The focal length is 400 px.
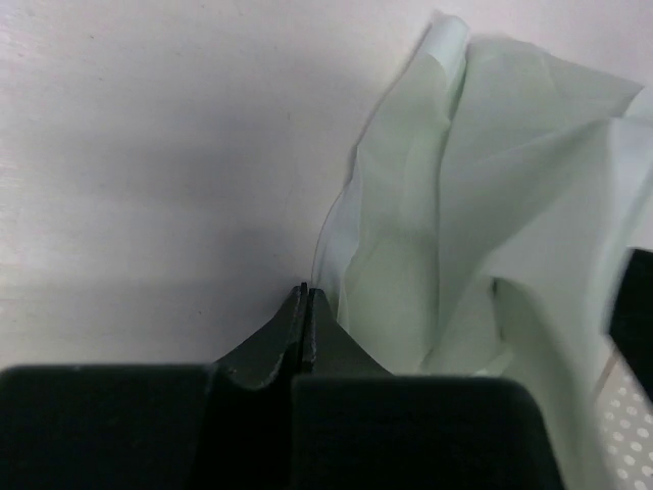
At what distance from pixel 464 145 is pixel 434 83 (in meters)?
0.03

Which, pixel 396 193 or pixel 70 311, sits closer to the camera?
pixel 70 311

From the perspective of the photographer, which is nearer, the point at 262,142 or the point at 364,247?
the point at 262,142

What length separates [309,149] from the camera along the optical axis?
0.455 ft

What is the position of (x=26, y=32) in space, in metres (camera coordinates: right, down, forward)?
(-0.070, -0.051, 0.093)

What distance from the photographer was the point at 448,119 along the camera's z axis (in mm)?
164

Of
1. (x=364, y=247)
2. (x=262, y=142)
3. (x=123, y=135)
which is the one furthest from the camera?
(x=364, y=247)

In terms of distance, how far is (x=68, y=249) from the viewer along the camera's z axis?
110mm

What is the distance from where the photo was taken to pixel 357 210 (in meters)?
0.15

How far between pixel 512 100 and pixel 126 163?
0.16m

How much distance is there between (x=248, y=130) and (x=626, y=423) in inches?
13.57

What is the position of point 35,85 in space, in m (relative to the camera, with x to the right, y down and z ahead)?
(-0.071, -0.040, 0.097)

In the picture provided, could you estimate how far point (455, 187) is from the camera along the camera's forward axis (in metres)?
0.17

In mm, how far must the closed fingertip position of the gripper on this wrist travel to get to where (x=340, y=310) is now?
14

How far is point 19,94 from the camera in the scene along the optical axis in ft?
0.31

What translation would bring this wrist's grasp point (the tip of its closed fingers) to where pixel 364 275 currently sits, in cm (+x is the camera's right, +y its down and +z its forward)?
(2.2, -0.7, 1.2)

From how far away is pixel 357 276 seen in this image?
0.524ft

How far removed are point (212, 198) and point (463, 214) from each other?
0.10m

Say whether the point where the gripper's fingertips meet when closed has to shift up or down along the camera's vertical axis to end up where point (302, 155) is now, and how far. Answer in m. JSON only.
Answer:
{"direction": "up", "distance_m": 0.049}

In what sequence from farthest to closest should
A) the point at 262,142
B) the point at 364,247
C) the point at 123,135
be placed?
1. the point at 364,247
2. the point at 262,142
3. the point at 123,135

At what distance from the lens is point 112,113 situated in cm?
10.6

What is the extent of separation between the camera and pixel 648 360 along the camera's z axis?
9.7 centimetres

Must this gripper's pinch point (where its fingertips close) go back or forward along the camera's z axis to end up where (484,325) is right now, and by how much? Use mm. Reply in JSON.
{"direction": "forward", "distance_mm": 24}

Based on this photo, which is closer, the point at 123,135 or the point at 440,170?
the point at 123,135

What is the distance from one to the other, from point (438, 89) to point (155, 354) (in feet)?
0.46

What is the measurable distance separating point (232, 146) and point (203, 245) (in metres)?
0.03

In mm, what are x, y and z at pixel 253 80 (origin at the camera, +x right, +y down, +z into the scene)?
(-22, -52, 123)
